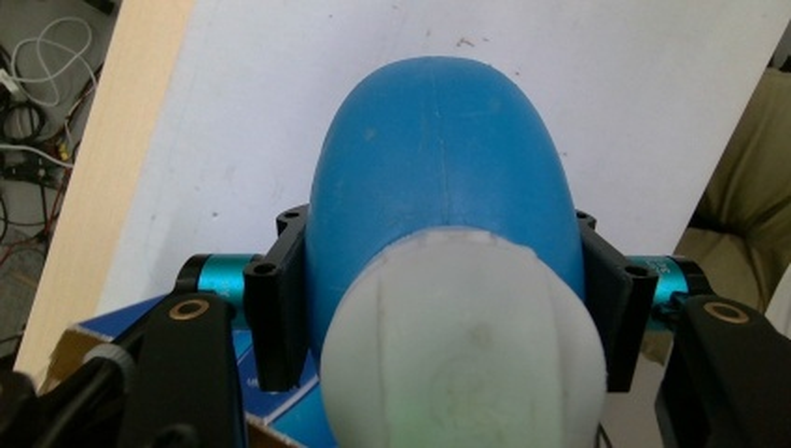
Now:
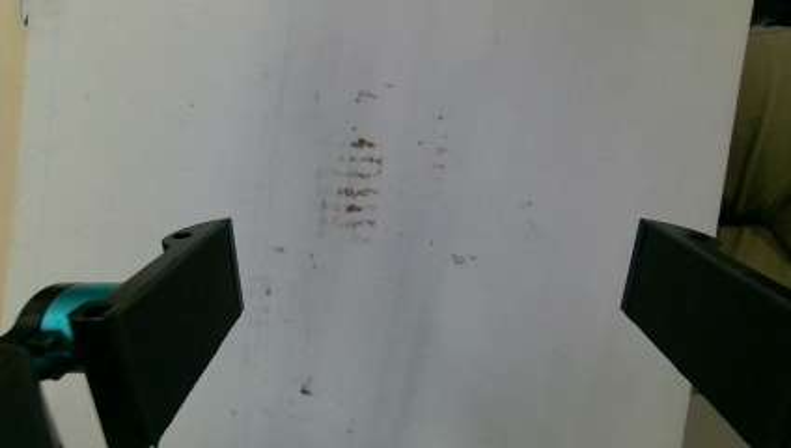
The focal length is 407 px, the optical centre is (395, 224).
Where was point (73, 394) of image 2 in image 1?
[188, 212]
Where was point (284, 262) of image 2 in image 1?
hidden
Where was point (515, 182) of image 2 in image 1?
[559, 136]
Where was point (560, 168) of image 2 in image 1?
[595, 134]
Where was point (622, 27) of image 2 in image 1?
[673, 39]
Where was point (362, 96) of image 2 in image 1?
[463, 42]
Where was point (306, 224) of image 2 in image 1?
hidden
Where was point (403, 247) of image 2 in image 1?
hidden
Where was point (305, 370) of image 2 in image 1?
hidden
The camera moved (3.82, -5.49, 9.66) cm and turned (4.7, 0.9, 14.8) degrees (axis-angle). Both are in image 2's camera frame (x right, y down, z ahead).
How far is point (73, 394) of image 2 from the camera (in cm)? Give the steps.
Match in image 1: (188, 212)
Lens distortion: small
With the camera's turn undone = (188, 212) rotated by (-4.7, -0.9, -14.8) degrees = (187, 300)
Disparity in x = 187 - 73 = 114 px
Pixels from centre = 187 - 395 = -208 px
Depth = (focal length * move right - pixels from centre * move ahead) / disparity = (407 * 3.82 - (-208) * 9.66) / 114 = (1554.74 - (-2009.28)) / 114 = 3564.02 / 114 = 31.3 cm
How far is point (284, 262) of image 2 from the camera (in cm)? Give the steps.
Match in image 1: hidden, so can't triangulate
Depth by eye ~ 29.0 cm
